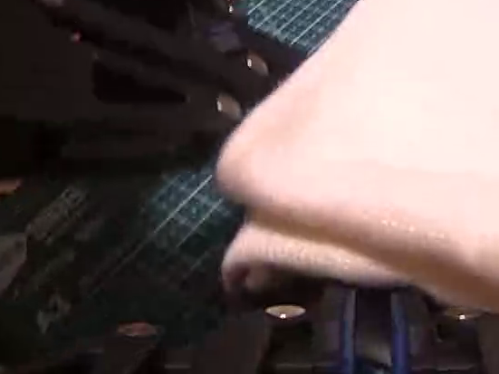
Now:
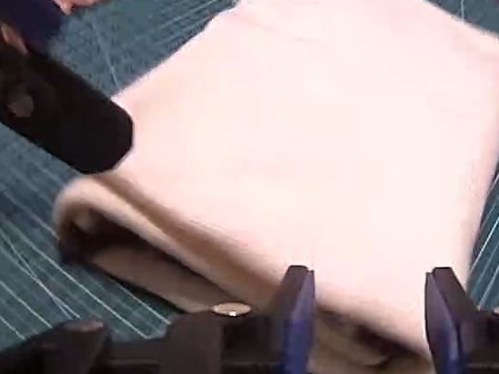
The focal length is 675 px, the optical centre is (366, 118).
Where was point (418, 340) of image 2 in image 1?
out of view
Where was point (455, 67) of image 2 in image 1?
out of view
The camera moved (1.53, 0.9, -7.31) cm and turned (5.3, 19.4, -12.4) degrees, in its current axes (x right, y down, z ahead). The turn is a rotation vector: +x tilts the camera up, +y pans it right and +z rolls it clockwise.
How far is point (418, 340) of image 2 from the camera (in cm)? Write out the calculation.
Match in image 1: out of view, so can't triangulate
Estimated depth ≈ 19.5 cm
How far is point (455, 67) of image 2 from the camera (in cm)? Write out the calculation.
Match in image 1: out of view, so can't triangulate
Estimated depth ≈ 31.6 cm
